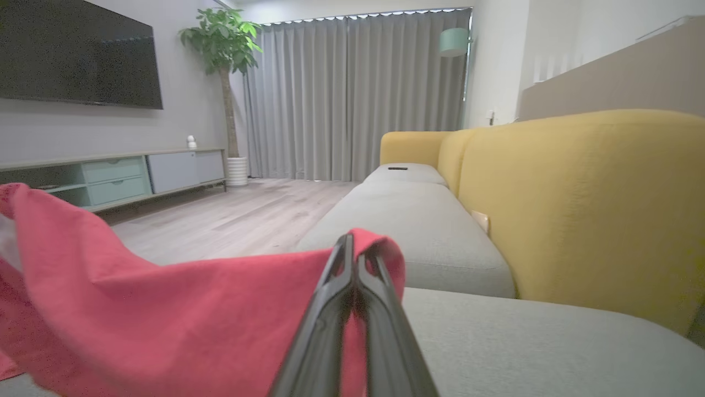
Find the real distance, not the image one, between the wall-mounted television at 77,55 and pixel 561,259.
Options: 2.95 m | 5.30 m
2.95 m
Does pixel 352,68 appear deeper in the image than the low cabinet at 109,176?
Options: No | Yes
Yes
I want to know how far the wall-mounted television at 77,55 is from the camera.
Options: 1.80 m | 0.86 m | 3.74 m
1.80 m
